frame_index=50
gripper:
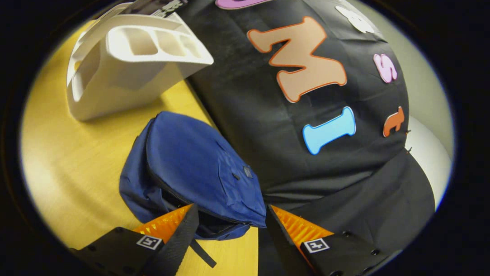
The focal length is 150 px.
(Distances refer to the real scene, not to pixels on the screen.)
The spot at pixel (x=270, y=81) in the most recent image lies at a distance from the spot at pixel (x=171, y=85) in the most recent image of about 37.2 cm.
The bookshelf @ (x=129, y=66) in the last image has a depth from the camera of 9.7 cm.
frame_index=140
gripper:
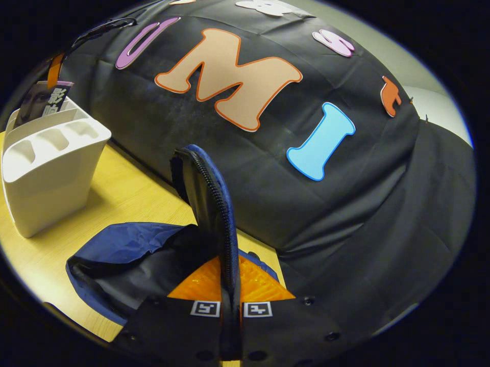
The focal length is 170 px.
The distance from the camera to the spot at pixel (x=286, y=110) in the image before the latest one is 55.4 cm.
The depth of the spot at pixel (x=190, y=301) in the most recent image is 6.0 cm.
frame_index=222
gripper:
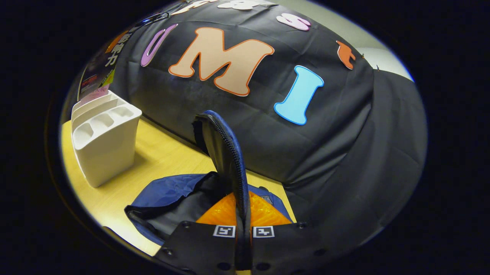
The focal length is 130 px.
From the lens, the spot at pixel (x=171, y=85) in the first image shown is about 25.2 cm away.
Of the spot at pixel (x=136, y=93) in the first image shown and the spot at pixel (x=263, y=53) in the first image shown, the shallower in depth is the spot at pixel (x=136, y=93) in the first image shown.
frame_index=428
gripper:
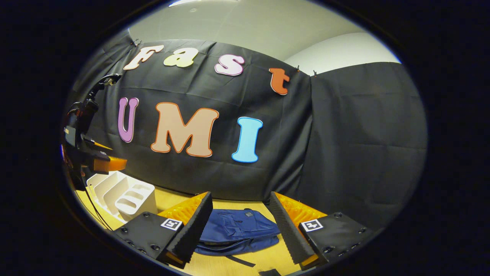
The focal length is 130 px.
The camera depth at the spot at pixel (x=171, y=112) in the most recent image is 56.9 cm.
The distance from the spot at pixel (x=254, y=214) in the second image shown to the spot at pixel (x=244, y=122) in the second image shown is 34.9 cm.
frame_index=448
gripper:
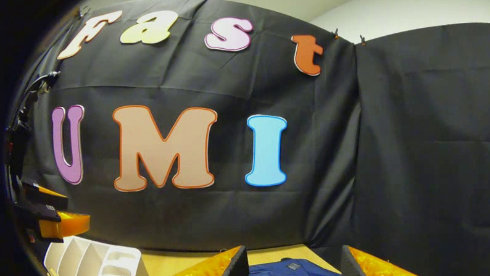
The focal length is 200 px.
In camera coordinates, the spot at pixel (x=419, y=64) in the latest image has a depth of 61.5 cm.
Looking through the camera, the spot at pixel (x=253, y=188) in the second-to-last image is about 77.1 cm away.
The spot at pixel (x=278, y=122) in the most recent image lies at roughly 77.5 cm from the camera.
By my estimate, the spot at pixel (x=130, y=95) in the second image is 37.4 cm from the camera.
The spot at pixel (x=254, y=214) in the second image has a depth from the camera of 56.5 cm.
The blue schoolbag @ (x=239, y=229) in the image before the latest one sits 36.0 cm from the camera.
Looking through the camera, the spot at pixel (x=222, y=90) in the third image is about 44.5 cm away.
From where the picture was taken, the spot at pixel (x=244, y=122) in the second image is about 44.9 cm away.
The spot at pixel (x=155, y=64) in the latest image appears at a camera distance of 64.4 cm.
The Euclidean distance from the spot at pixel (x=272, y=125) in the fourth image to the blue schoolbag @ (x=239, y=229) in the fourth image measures 69.5 cm.
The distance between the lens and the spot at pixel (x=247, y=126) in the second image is 45.6 cm.
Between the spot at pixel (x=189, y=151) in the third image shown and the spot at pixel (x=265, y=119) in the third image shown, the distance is 36.9 cm.
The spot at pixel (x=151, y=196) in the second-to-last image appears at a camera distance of 33.4 cm.
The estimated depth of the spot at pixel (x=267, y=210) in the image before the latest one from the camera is 69.1 cm.
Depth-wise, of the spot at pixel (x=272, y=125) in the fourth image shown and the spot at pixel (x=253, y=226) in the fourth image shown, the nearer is the spot at pixel (x=253, y=226) in the fourth image shown.
